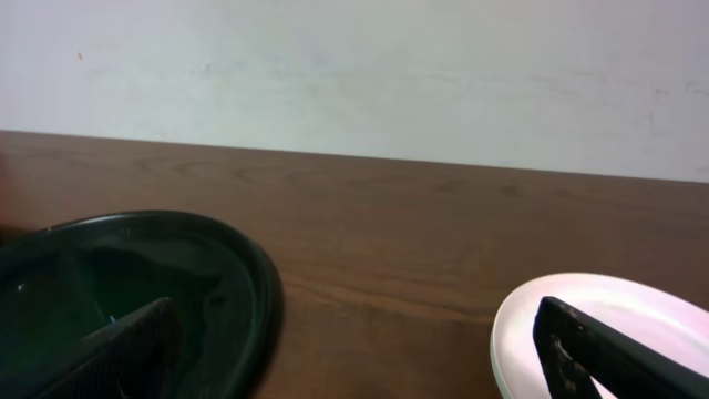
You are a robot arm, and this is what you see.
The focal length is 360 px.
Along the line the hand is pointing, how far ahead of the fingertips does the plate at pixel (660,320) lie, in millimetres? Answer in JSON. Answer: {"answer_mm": 142}
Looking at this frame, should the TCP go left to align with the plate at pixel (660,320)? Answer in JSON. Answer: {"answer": false}
